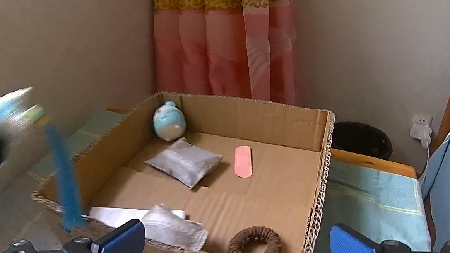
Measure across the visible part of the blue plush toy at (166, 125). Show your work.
True span ≈ 4.8 cm
Opposite edges: (156, 134), (182, 112)
Span in the image = √((182 - 156)² + (134 - 112)²) = 34 px
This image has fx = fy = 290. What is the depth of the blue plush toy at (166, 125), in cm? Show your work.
Depth = focal length · true span / span in the image = 290 · 4.8 / 34 = 40.9 cm
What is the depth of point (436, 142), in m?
0.902
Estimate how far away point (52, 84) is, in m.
0.421
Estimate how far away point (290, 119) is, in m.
0.376
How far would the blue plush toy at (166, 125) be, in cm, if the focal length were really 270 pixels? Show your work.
Depth = focal length · true span / span in the image = 270 · 4.8 / 34 = 38.1 cm
